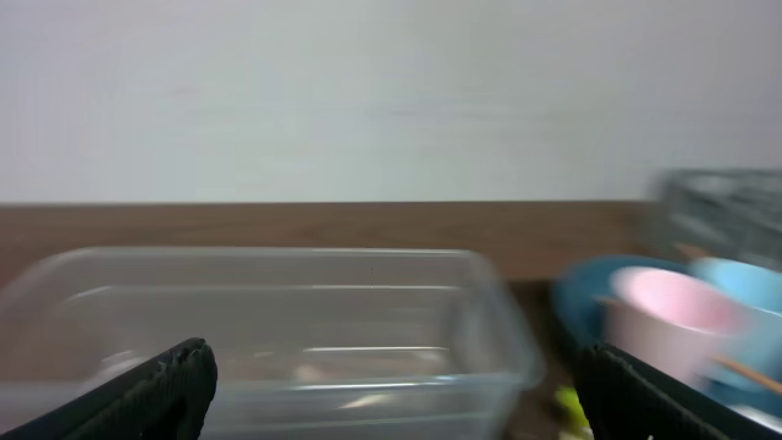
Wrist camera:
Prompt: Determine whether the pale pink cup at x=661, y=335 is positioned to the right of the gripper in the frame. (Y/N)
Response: Y

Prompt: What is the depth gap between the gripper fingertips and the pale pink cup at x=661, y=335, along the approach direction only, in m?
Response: 0.138 meters

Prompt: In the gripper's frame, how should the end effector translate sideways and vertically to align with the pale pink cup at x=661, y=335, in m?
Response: 0.185 meters right; 0.118 meters down

